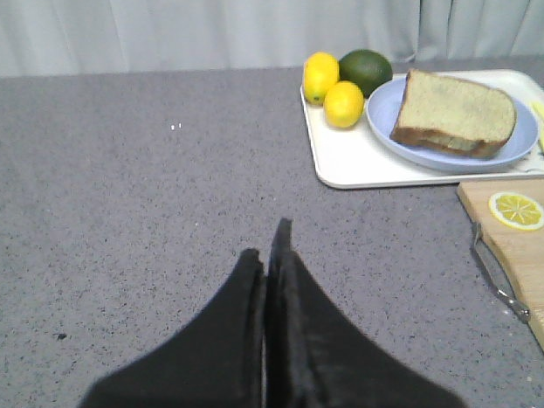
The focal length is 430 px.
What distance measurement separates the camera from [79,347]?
388 millimetres

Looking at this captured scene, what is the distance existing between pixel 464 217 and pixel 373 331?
0.645ft

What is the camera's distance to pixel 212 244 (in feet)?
1.555

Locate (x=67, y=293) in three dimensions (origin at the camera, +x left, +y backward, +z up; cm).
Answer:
(20.1, -43.0, -8.8)

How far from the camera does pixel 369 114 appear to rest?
2.038ft

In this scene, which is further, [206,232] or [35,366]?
[206,232]

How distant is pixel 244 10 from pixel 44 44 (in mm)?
346

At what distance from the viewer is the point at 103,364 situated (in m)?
0.376

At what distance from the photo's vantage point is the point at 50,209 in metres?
0.521

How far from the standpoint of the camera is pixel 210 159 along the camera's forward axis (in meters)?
0.590

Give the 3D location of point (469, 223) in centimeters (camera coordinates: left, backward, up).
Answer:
(-22.4, -49.1, -2.2)

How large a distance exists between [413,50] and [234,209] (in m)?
0.496

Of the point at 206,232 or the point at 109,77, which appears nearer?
the point at 206,232

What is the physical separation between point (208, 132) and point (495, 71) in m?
0.502

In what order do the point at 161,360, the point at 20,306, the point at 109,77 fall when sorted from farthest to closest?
the point at 109,77, the point at 20,306, the point at 161,360

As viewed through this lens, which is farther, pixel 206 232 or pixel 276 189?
pixel 276 189

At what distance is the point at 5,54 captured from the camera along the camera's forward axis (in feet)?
2.416

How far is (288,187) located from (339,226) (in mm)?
89

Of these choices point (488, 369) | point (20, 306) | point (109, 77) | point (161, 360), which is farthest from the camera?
point (109, 77)

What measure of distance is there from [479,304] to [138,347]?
31.7 cm

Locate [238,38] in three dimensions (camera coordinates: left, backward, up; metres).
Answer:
(0.059, -0.750, 0.293)

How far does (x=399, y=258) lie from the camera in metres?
0.454

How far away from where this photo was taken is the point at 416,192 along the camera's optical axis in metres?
0.531
